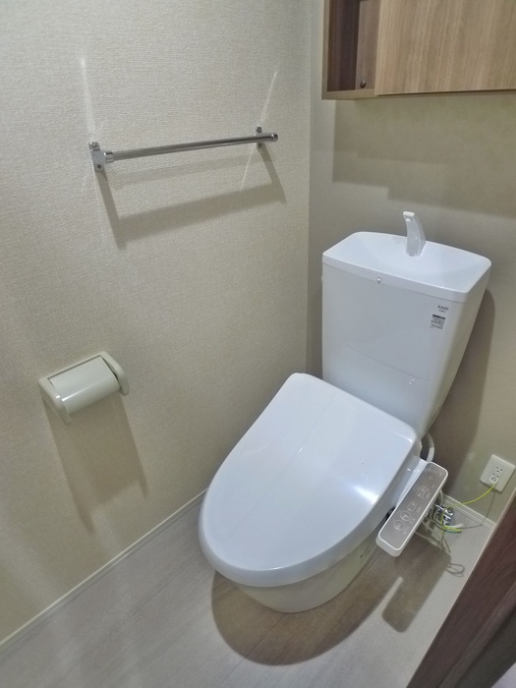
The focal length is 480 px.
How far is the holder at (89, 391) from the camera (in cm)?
105.6
